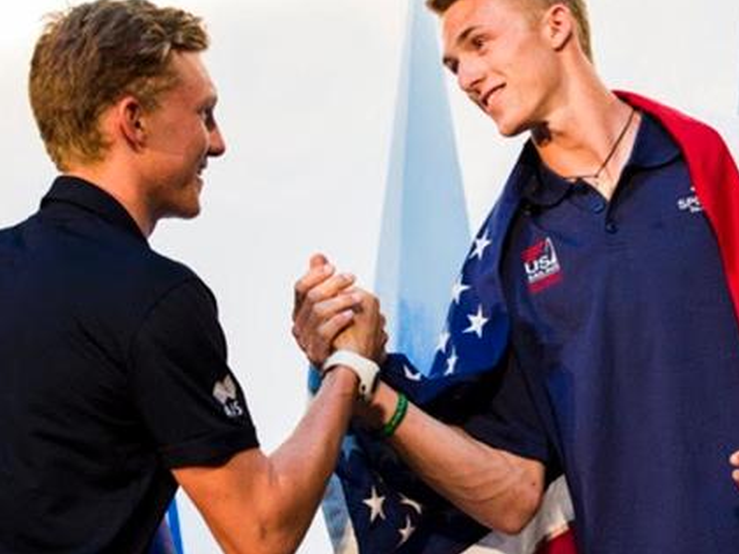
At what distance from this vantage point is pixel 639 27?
322cm

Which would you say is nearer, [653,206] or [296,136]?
[653,206]

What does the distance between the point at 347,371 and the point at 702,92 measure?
1.34 m

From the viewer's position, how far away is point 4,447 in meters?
1.77

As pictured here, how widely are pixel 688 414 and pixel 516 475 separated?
265mm

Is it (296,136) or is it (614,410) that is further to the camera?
(296,136)

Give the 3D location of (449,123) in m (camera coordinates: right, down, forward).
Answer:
(0.16, -0.30, 3.38)

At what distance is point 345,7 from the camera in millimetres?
3558

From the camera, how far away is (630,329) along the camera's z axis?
2207mm

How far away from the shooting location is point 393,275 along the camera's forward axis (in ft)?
11.1

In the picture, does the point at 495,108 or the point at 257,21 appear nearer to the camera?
the point at 495,108

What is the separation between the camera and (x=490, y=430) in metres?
2.32

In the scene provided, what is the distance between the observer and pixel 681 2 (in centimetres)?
320

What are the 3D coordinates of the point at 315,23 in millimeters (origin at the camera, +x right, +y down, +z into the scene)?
(-113, -533, 3592)

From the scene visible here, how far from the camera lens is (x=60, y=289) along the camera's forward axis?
5.85 feet

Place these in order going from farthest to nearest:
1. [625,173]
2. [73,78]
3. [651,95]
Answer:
1. [651,95]
2. [625,173]
3. [73,78]

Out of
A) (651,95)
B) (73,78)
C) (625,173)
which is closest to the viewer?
(73,78)

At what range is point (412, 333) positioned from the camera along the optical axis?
332 centimetres

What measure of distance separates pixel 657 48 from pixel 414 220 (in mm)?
578

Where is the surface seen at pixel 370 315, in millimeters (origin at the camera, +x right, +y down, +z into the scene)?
(1, 49, 2166)

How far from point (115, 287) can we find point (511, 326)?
2.36ft

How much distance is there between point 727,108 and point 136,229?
1516 mm

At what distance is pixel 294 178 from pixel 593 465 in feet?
4.82
